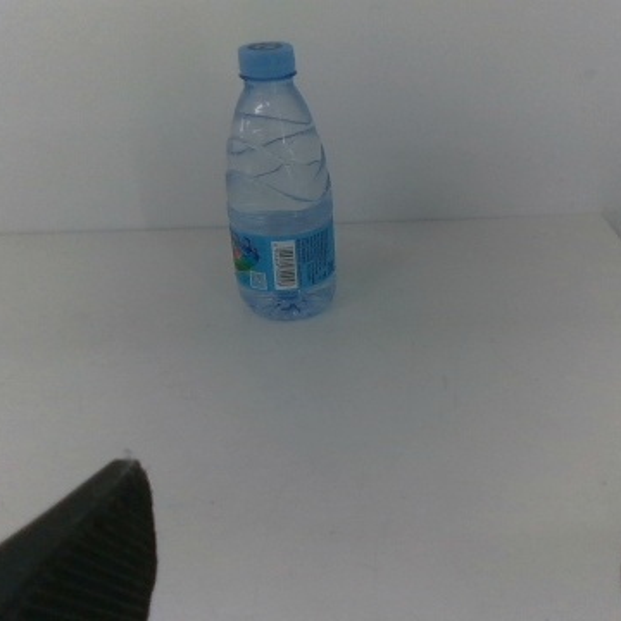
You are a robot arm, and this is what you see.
**Question:** How far ahead, along the approach direction, is the bottle from the gripper fingers? Tell me briefly.
**Answer:** 36.0cm more.

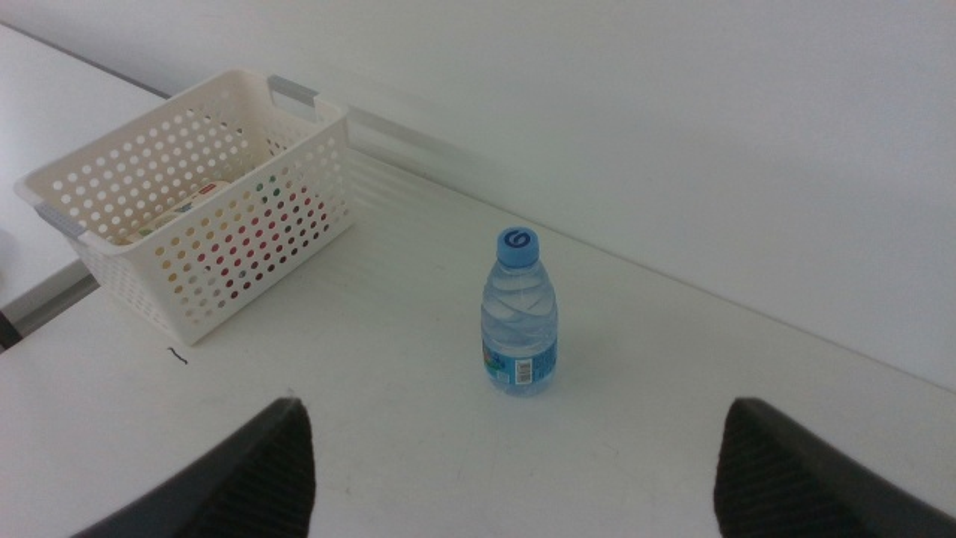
**Question:** How far ahead, along the approach direction, is the bottle from the gripper fingers? Tell me briefly.
**Answer:** 37.9cm more.

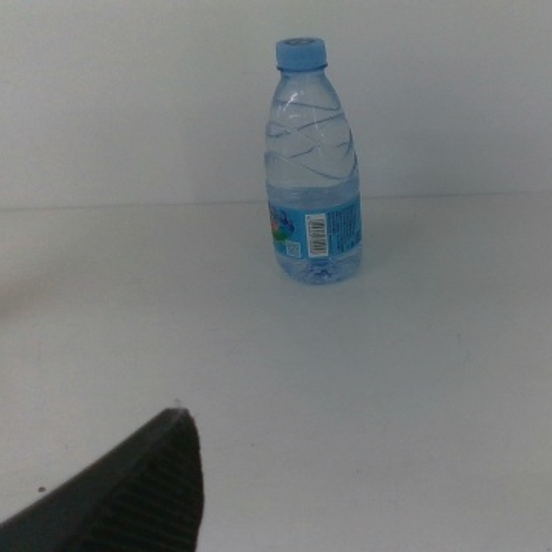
**Question:** How far ahead, along the approach direction, is the bottle near (308, 160) from the gripper fingers? Tell me briefly.
**Answer:** 36.0cm more.

